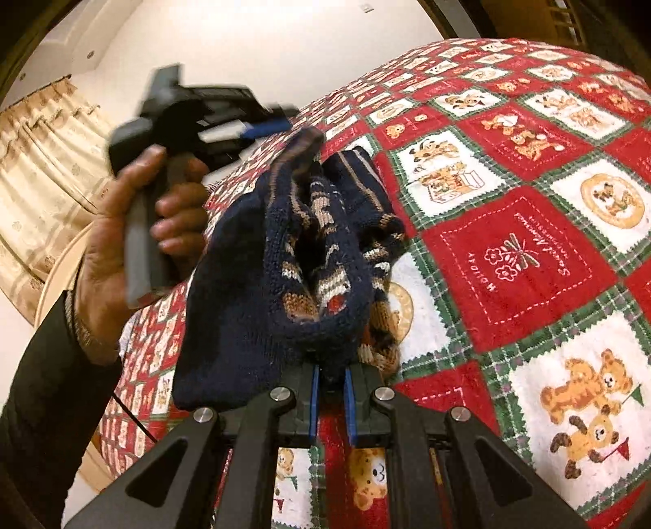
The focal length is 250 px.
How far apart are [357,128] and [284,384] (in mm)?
409

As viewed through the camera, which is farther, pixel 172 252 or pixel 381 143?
pixel 381 143

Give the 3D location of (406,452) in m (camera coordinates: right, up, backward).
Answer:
(0.021, -0.045, -0.052)

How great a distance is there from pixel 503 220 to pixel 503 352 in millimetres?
86

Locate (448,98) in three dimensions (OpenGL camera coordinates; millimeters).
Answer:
(173, 260, -256)

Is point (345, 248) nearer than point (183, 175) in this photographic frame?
Yes

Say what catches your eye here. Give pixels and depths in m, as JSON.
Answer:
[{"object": "navy sweater", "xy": [285, 281], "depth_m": 0.111}, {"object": "red-and-green bear quilt", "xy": [529, 261], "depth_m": 0.103}]

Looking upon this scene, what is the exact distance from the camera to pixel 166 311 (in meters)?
0.537

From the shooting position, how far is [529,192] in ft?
0.400

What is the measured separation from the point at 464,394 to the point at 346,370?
57mm

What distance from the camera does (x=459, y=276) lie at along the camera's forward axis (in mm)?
130

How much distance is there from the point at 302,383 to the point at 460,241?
125mm

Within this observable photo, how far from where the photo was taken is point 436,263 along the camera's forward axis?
14.5cm

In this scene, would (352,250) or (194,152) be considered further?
(194,152)

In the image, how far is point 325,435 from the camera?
0.122m

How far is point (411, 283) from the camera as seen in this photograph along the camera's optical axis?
14.9cm

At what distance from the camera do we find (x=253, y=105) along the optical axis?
0.166m

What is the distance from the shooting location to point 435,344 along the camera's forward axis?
0.117 m
